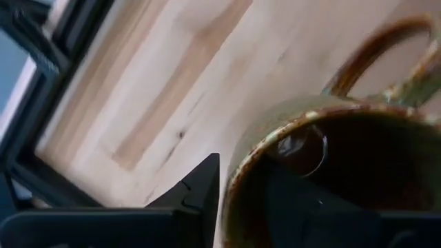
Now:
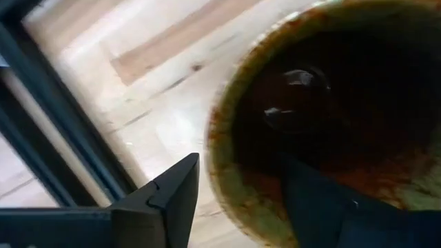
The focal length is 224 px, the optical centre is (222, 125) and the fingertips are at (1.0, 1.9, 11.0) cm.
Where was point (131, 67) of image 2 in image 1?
[129, 155]
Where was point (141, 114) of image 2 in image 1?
[150, 192]
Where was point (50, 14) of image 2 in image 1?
[53, 139]
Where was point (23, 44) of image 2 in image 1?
[39, 170]
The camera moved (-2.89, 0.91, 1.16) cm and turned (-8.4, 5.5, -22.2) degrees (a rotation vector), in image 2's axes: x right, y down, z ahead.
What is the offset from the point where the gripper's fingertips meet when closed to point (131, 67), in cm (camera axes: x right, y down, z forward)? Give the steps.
Same point in image 1: (129, 155)
Lens distortion: small
Corrected for the turn = (129, 155) rotated by (8.4, -5.5, 22.2) degrees = (104, 80)
Shift in x = 104 - 131 = -27 px
Pixels from centre = 104 - 222 = -118 px
Depth = (focal length * move right - pixels from centre * move ahead) / shift = (224 * (-2.89) - (-118) * 1.16) / (-27) = (-647.36 - (-136.88)) / (-27) = -510.48 / (-27) = 18.9 cm
Right of the camera = (x - centre x) * depth / focal length = (131 - 222) * 18.9 / 224 = -7.7 cm
Down from the camera = (y - centre y) * depth / focal length = (67 - 125) * 18.9 / 224 = -4.9 cm
Offset = (right, down, depth) - fingertips = (-7.7, -4.9, 18.9) - (1.0, 1.9, 11.0) = (-8.7, -6.8, 7.9) cm
Between the fingers? no
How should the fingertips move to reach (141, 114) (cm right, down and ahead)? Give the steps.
Same point in image 1: (150, 192)
Lens distortion: small
Corrected for the turn = (150, 192) rotated by (8.4, -5.5, 22.2) degrees = (114, 124)
Shift in x = 114 - 141 = -27 px
Pixels from centre = 114 - 222 = -108 px
Depth = (focal length * move right - pixels from centre * move ahead) / shift = (224 * (-2.89) - (-108) * 1.16) / (-27) = (-647.36 - (-125.28)) / (-27) = -522.08 / (-27) = 19.3 cm
Right of the camera = (x - centre x) * depth / focal length = (141 - 222) * 19.3 / 224 = -7.0 cm
Down from the camera = (y - centre y) * depth / focal length = (114 - 125) * 19.3 / 224 = -0.9 cm
Offset = (right, down, depth) - fingertips = (-7.0, -0.9, 19.3) - (1.0, 1.9, 11.0) = (-8.0, -2.8, 8.3) cm
Between the fingers? no
